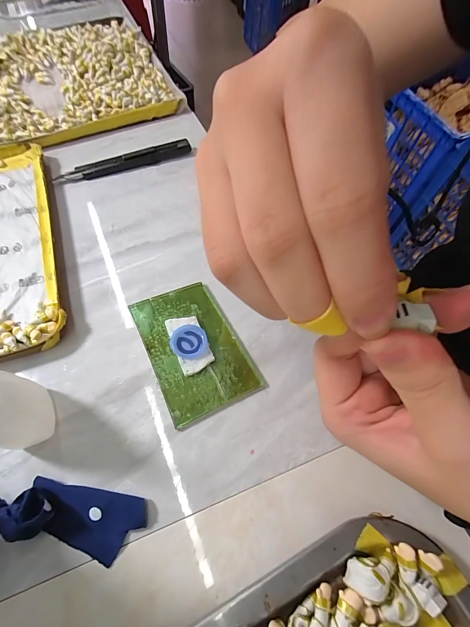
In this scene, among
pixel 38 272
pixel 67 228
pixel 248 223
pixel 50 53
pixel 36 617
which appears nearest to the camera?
pixel 248 223

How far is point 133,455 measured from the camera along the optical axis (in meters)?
0.163

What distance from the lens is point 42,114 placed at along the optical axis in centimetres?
34.1

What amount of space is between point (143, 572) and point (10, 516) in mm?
81

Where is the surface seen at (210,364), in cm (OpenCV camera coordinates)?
(-2.0, 4.0, 19.7)

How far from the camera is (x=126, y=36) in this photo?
0.409 metres

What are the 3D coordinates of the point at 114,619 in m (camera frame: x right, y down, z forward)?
(-0.066, 0.166, 0.118)

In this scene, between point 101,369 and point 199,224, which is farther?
point 199,224

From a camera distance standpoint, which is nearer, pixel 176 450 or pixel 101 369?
pixel 176 450

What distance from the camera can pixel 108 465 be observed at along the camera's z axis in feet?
0.520

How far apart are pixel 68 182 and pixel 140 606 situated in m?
0.358

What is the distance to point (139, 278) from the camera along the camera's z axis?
0.239 m

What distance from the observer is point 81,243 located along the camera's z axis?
25.5 cm

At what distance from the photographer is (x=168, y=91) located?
369 millimetres

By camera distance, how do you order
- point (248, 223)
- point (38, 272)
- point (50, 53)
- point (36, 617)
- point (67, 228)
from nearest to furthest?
point (248, 223)
point (36, 617)
point (38, 272)
point (67, 228)
point (50, 53)

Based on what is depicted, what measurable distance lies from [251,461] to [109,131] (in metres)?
0.380

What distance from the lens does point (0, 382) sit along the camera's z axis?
0.457ft

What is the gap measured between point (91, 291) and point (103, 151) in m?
0.191

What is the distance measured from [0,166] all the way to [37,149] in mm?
44

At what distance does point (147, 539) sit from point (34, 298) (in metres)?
0.200

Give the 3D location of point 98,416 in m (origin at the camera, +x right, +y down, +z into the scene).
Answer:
(-0.097, 0.074, 0.175)

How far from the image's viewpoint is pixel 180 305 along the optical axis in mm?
222

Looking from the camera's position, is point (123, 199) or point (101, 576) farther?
point (123, 199)
